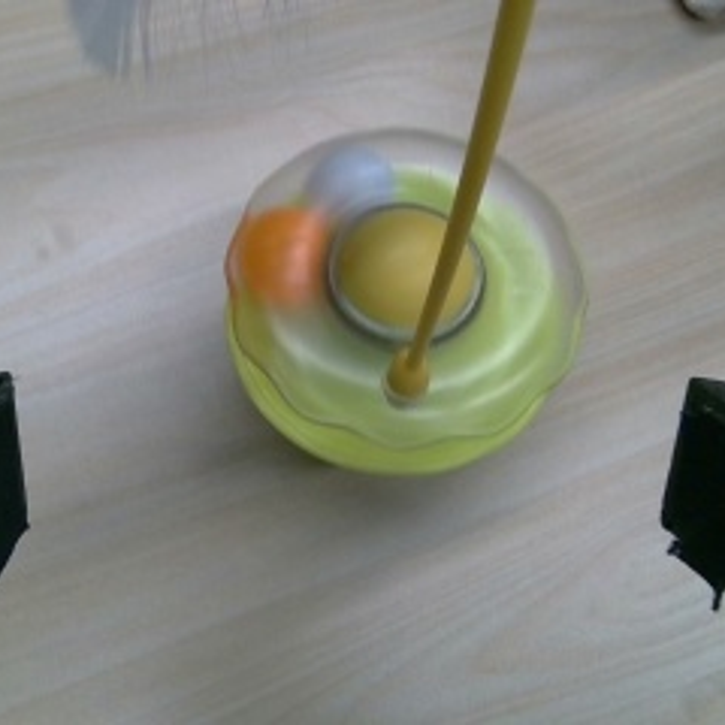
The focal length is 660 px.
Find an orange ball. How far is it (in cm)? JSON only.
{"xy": [276, 261], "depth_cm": 15.7}
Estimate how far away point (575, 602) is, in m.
0.193
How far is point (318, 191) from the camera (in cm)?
16.3
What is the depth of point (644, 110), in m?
0.237
